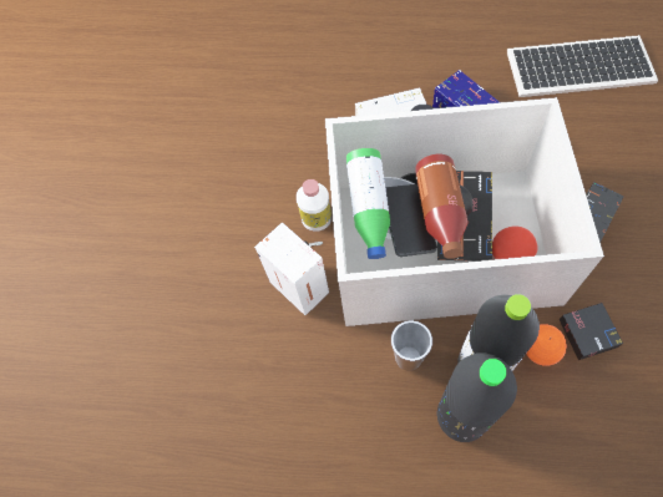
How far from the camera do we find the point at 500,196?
3.935 feet

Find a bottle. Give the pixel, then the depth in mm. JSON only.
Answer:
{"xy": [476, 396], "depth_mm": 786}

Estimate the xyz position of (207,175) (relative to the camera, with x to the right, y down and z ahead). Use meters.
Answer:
(-0.256, -0.152, 1.272)

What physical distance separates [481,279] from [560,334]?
19.2 cm

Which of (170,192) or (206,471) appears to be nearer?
(206,471)

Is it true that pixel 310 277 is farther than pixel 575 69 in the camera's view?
No

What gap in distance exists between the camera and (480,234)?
1.092 m

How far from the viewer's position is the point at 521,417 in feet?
3.358

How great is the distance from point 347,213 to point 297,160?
167 mm

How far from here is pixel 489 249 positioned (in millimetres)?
1087

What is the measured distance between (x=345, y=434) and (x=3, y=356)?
2.089ft

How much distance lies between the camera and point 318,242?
118.6cm

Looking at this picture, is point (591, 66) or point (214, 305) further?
point (591, 66)

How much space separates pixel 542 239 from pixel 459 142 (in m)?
0.249

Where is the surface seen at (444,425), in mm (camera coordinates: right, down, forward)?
(182, 285, 986)

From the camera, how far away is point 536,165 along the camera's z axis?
1.144 m

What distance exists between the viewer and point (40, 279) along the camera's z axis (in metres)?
1.197

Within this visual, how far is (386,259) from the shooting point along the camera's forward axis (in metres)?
1.159
